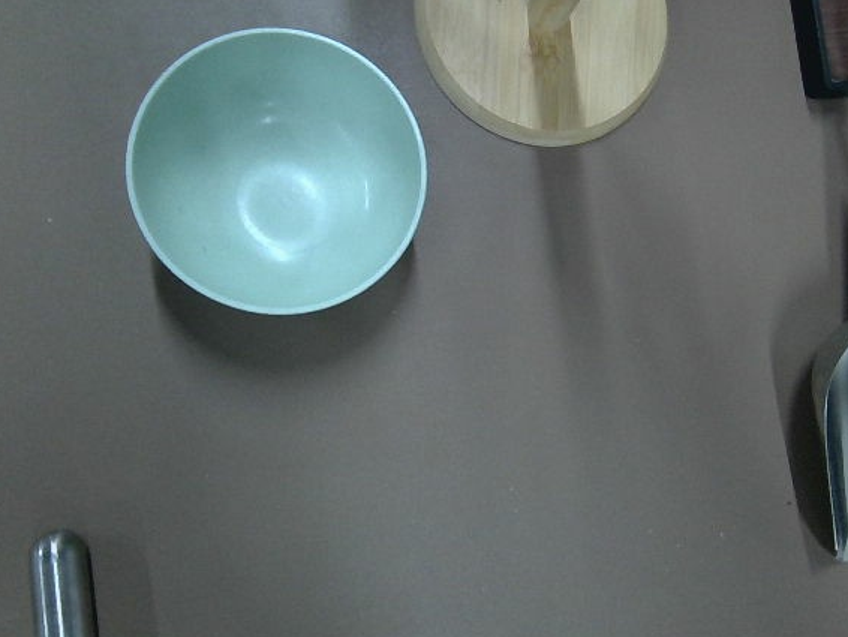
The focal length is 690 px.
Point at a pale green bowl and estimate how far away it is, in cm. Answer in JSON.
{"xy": [276, 174], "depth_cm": 36.1}
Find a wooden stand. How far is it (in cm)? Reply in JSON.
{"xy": [546, 56], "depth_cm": 38.9}
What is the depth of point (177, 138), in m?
0.33
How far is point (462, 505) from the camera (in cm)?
37.1
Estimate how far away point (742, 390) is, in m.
0.40
